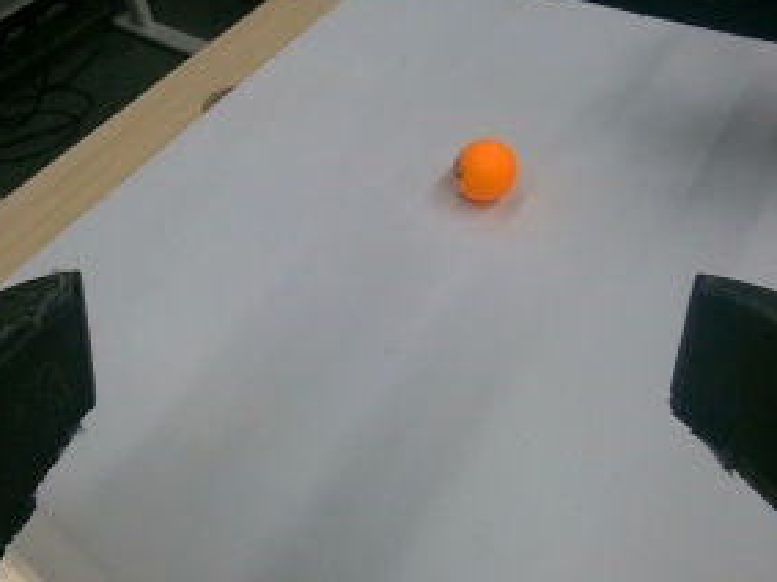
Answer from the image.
Side to side, the width of the orange ball is about 37 millimeters.
The orange ball lies at roughly 374 millimeters from the camera.
